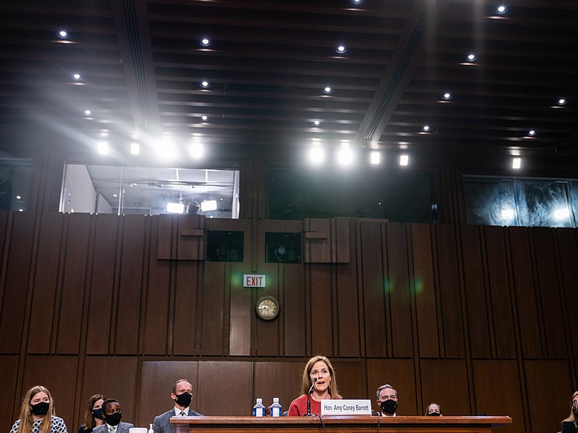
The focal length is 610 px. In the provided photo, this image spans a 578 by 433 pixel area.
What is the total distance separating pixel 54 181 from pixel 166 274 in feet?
8.65

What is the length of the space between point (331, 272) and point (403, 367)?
1.98 m

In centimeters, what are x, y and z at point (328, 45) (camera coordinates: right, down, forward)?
(53, -234, 827)

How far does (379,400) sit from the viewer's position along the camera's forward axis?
5.05 meters

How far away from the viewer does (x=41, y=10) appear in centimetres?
768

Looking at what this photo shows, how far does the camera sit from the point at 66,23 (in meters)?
7.91

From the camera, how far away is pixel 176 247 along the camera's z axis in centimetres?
1023

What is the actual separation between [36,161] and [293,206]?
469 cm

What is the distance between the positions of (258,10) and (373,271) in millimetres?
4941

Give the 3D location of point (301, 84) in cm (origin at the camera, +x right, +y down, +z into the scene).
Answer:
(19, -200, 922)

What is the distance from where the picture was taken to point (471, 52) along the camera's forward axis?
27.8 ft

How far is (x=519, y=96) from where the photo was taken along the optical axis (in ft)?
31.3

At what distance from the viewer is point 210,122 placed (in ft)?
33.9

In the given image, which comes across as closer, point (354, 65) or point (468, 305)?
point (354, 65)

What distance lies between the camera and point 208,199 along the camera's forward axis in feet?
35.5

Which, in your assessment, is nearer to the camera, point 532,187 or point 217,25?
point 217,25

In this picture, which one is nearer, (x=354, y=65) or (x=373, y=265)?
(x=354, y=65)

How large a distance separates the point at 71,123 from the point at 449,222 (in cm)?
688

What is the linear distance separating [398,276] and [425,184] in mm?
2117

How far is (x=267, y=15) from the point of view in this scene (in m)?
7.80

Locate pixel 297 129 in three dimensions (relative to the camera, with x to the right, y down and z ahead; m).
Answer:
(0.16, -1.51, 10.55)
